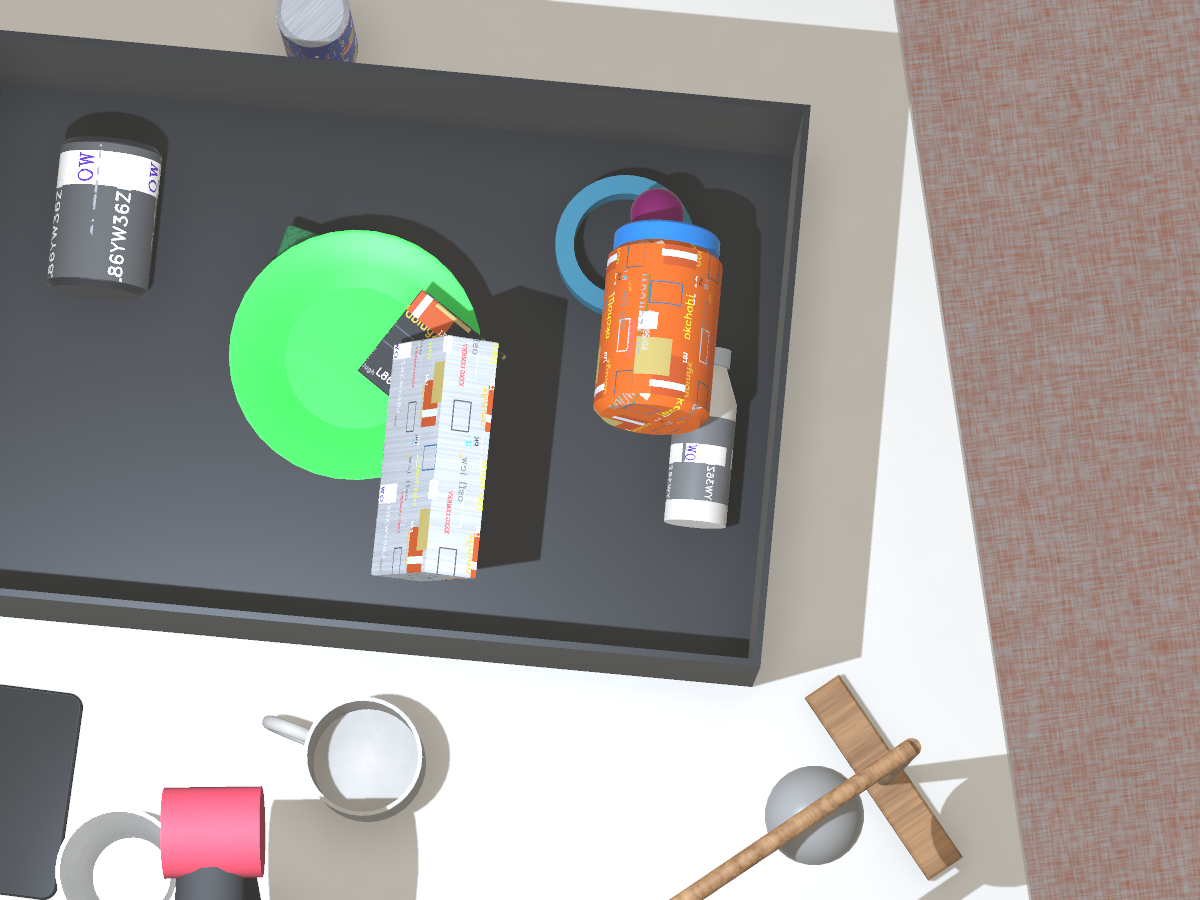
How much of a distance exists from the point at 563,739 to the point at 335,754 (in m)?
0.167

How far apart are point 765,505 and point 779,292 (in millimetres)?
201

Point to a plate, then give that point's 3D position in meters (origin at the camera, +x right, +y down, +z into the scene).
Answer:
(326, 343), at (-0.200, -0.078, 3.487)

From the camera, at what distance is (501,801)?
3482 mm

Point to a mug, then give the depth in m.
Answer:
(360, 757), 3.482 m

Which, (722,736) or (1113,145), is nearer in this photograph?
(722,736)

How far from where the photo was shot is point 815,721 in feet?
11.450

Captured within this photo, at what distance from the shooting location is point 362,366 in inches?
135.88

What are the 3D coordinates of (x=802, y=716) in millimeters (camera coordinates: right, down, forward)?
(148, 195, 3490)

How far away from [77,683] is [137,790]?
9.0cm

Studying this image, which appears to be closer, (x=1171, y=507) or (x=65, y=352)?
(x=65, y=352)

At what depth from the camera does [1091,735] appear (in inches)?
167.09

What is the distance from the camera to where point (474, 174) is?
3540 millimetres

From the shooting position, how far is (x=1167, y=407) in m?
4.283

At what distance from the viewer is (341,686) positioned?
349.3 cm

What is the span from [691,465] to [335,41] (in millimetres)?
400

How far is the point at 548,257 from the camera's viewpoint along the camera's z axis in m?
3.532

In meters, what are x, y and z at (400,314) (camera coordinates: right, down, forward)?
(-0.146, -0.099, 3.491)
